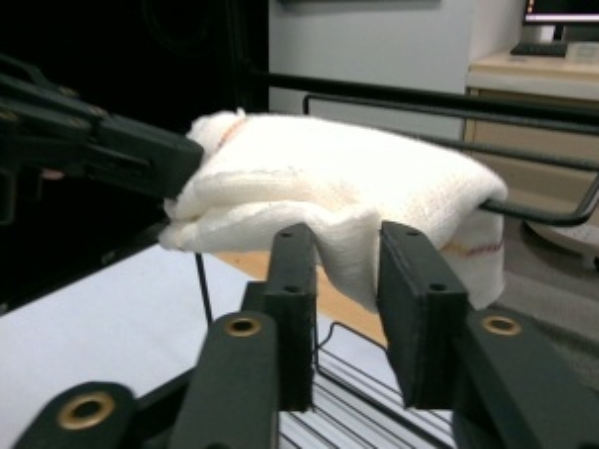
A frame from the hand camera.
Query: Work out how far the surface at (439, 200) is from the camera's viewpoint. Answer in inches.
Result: Estimated at 4.8 in.
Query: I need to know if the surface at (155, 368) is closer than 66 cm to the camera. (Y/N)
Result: Y
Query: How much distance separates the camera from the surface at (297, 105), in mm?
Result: That's 1588 mm.
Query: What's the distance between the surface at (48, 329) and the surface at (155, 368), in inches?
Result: It's about 6.1 in.
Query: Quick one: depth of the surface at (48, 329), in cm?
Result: The depth is 49.1 cm.
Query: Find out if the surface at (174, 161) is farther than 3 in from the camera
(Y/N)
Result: Y
